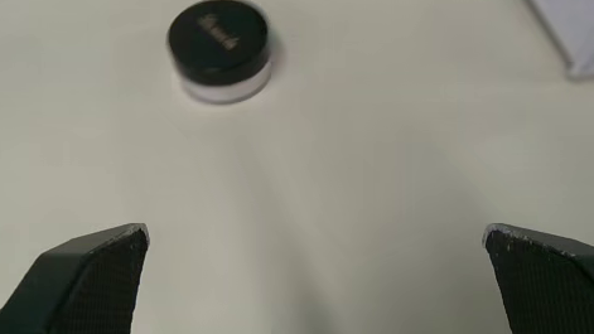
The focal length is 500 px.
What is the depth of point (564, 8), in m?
0.255
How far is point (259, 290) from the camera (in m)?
0.221
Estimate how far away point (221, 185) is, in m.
0.249
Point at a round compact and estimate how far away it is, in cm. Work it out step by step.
Position in the image: (218, 46)
Edges: (170, 51), (269, 51)
Apparent size = 269 - 170 = 99 px
Actual size ≈ 5.1 cm
Depth = focal length * actual size / apparent size = 500 * 5.1 / 99 = 25.8 cm
